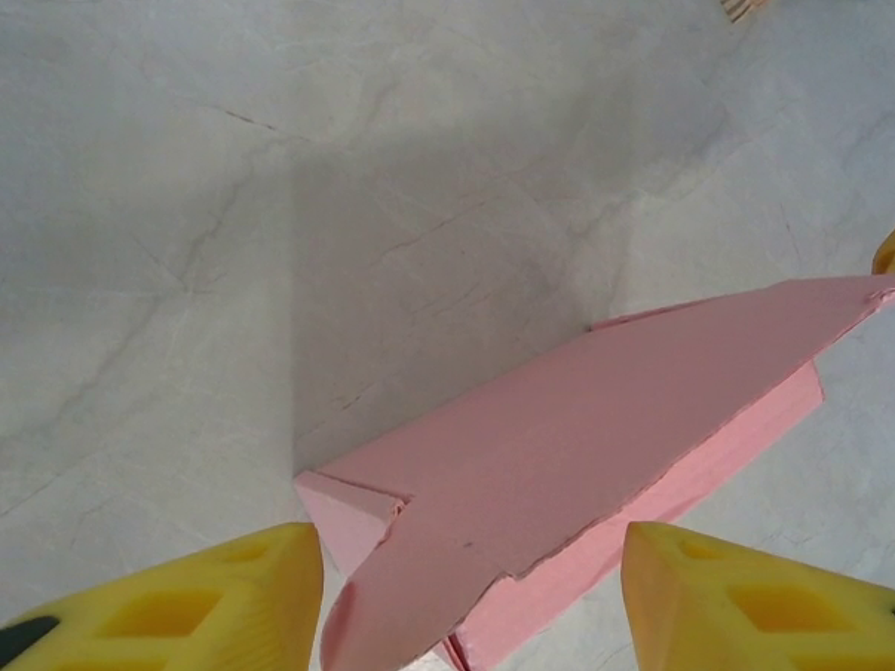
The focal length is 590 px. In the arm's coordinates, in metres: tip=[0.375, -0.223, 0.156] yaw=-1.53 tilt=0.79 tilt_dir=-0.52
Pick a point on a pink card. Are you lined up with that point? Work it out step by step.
Pink card: at (480, 517)
Spot straight below the gripper: (445, 546)
Error right in the image ≈ 0.010 m
Error up in the image ≈ 0.004 m
Image right, in the arm's axes = (cos(yaw), sin(yaw)) = (cos(-1.53), sin(-1.53)) = (0.041, -0.999)
Image up, in the arm's axes = (-sin(yaw), cos(yaw)) = (0.999, 0.041)
Move = error right * image right + error up * image up = 0.010 * (0.041, -0.999) + 0.004 * (0.999, 0.041) = (0.004, -0.010) m
Target = tip + move = (0.375, -0.223) + (0.004, -0.010) = (0.379, -0.233) m
Distance to move = sqrt(0.004^2 + (-0.010)^2) = 0.011 m
Lined up (within 0.02 m)? 0.011 < 0.02, so yes
